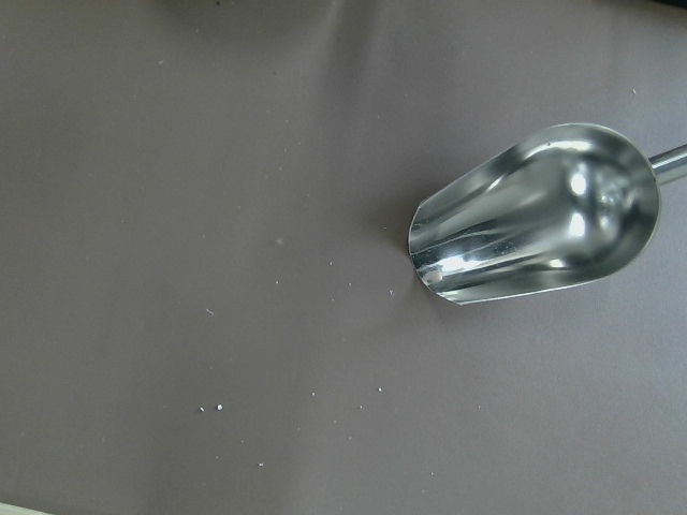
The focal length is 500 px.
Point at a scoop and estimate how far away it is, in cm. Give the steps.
Position in the image: (556, 211)
Edge pixels: (536, 133), (563, 287)
Size in pixels = √((563 - 536)² + (287 - 133)²) = 156 px
Real size ≈ 9.7 cm
Distance = focal length × real size / size in pixels = 500 × 9.7 / 156 = 31.1 cm
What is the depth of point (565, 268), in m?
0.308
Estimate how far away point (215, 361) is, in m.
0.318
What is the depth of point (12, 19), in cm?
34.1
